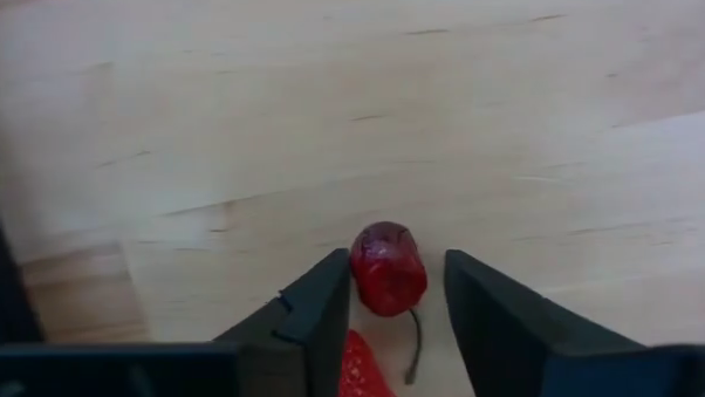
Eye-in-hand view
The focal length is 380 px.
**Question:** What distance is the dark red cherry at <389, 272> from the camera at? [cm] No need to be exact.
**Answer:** 9 cm

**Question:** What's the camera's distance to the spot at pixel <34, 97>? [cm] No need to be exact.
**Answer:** 11 cm

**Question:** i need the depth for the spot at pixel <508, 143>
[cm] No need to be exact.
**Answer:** 10 cm

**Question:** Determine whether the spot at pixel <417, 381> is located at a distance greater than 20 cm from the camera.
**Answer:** no

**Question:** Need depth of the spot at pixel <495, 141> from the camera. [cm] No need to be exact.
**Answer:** 10 cm

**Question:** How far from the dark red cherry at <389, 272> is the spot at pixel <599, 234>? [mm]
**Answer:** 61 mm

